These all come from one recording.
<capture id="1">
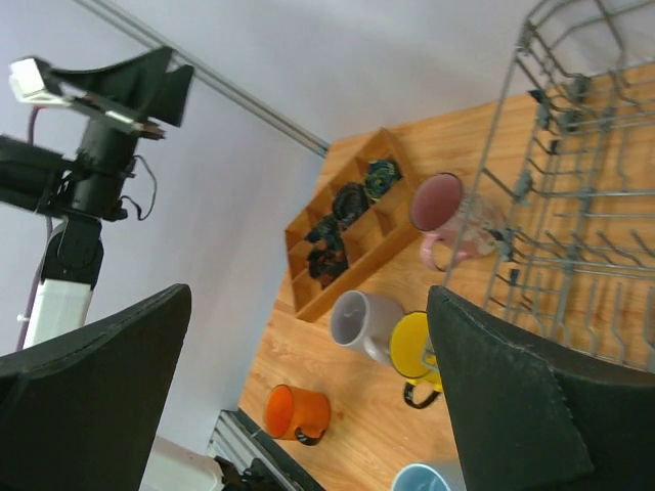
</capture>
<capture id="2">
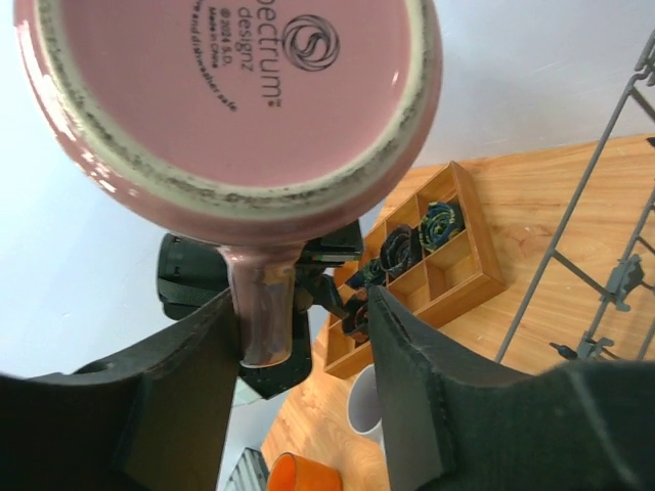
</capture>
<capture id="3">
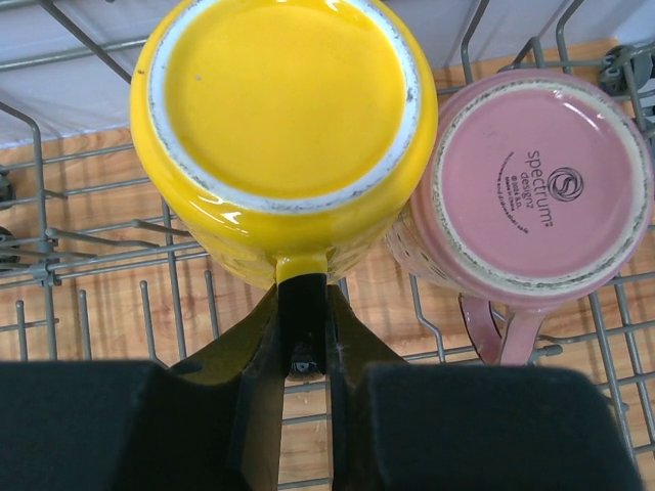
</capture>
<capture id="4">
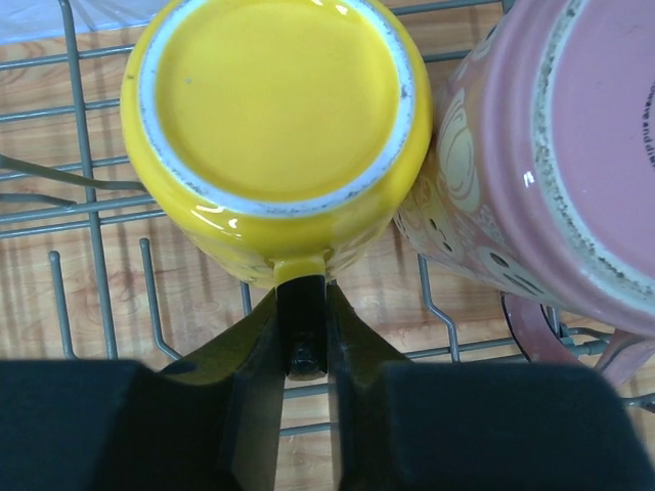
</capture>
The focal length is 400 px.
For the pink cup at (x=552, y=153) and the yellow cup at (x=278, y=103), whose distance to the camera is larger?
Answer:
The yellow cup.
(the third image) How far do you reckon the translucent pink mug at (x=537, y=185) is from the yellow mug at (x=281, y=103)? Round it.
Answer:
Roughly 0.09 meters.
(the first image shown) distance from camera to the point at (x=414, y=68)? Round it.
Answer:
Roughly 0.67 meters.
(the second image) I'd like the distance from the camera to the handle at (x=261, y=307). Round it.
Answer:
Roughly 0.11 meters.
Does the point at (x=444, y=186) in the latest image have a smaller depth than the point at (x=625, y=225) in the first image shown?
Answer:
Yep.
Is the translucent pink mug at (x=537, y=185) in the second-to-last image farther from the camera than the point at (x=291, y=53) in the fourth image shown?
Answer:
Yep.
